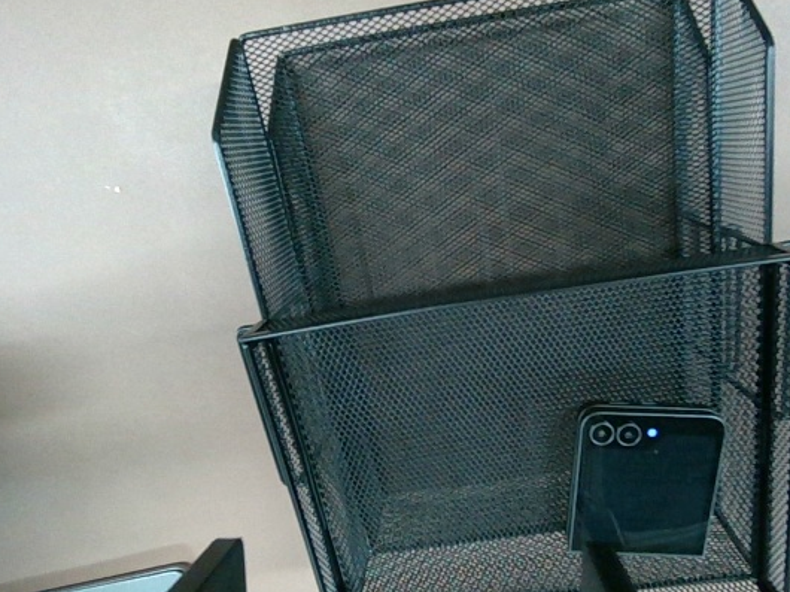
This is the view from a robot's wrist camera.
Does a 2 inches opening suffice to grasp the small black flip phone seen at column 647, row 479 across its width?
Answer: No
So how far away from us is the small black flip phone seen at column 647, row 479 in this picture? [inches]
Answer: 11.4
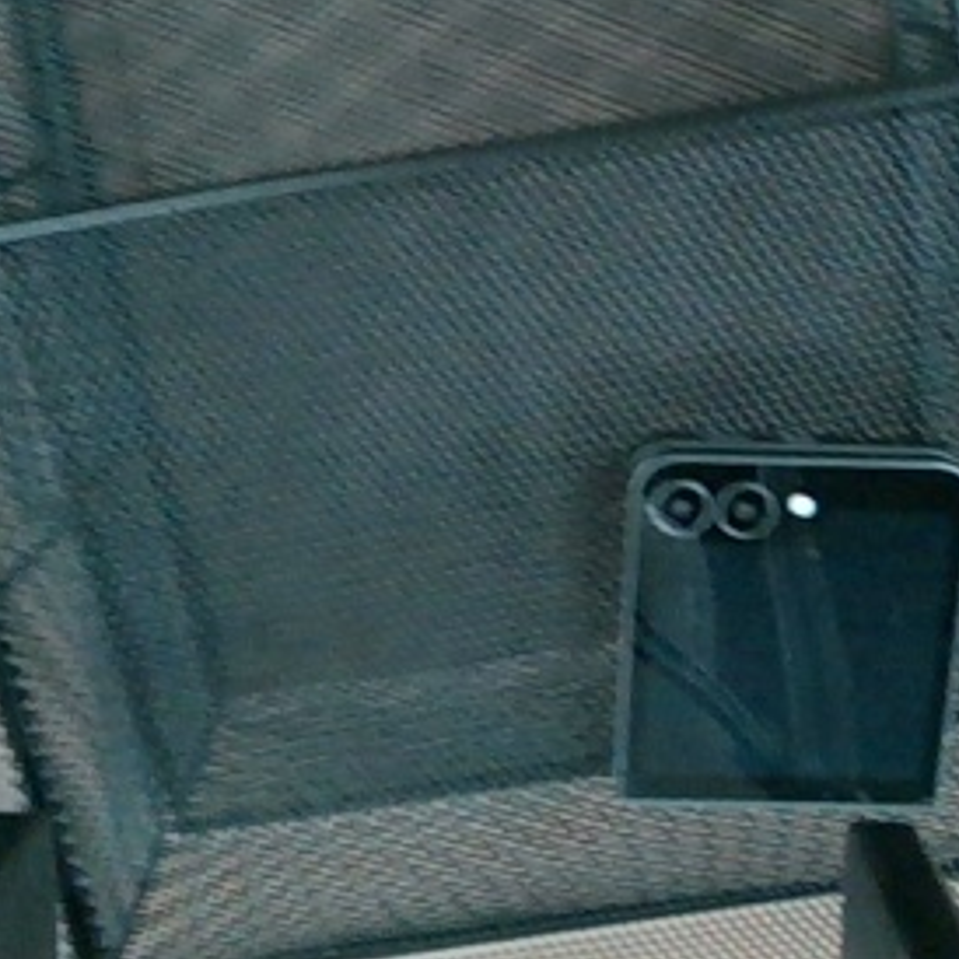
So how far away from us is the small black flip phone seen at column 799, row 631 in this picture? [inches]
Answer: 11.3
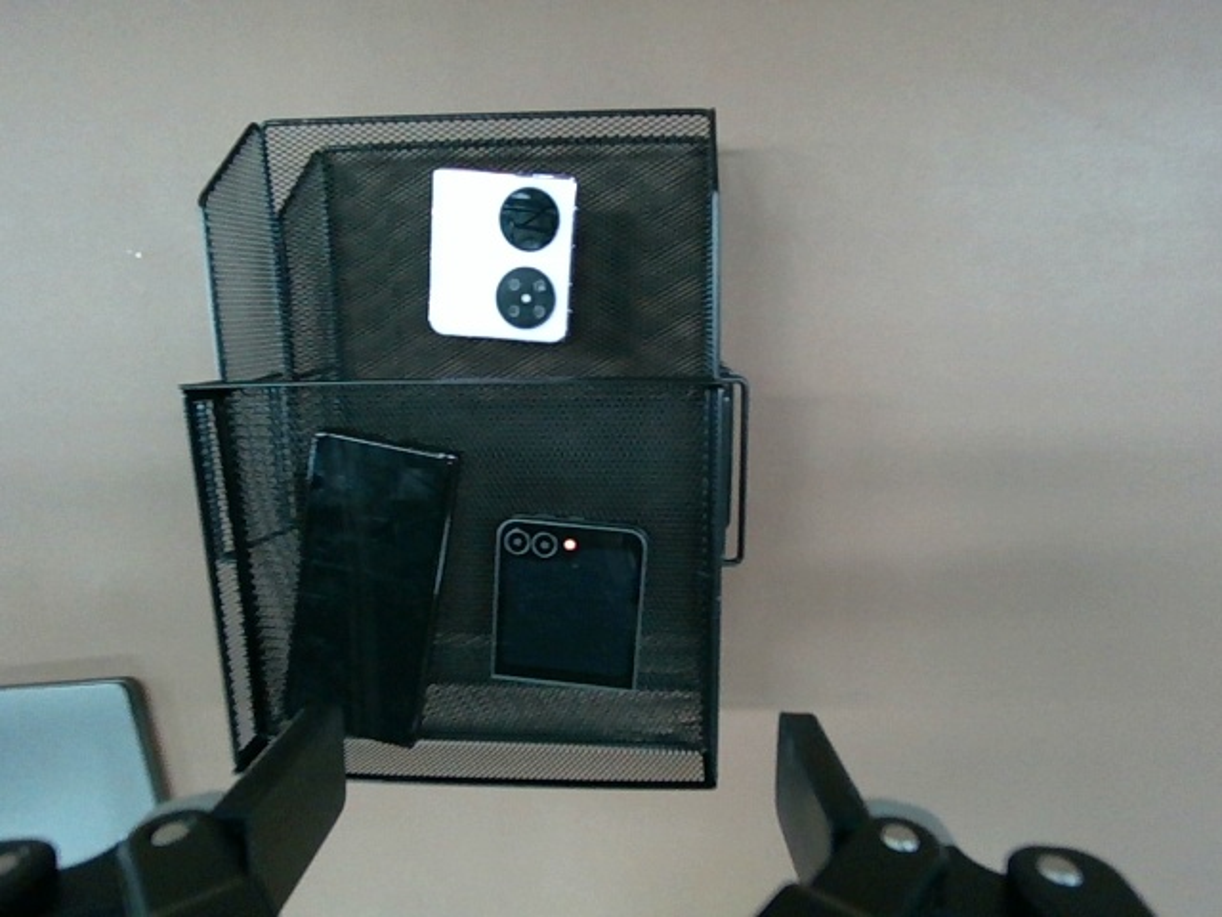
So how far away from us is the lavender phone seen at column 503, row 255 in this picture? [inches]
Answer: 15.0
